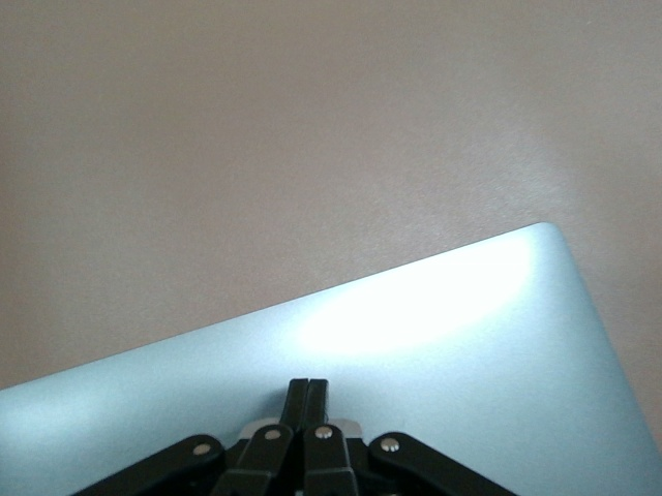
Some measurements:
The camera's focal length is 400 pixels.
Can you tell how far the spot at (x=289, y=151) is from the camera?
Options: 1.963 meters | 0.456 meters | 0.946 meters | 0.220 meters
0.220 meters
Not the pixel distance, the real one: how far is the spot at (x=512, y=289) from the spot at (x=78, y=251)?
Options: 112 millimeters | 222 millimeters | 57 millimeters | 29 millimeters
222 millimeters
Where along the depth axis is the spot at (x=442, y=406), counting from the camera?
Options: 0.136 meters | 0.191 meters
0.191 meters
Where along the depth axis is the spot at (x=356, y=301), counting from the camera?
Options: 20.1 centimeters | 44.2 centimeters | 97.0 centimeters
20.1 centimeters
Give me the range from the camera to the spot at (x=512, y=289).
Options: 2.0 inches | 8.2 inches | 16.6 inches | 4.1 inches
8.2 inches
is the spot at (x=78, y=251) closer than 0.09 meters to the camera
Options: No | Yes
No
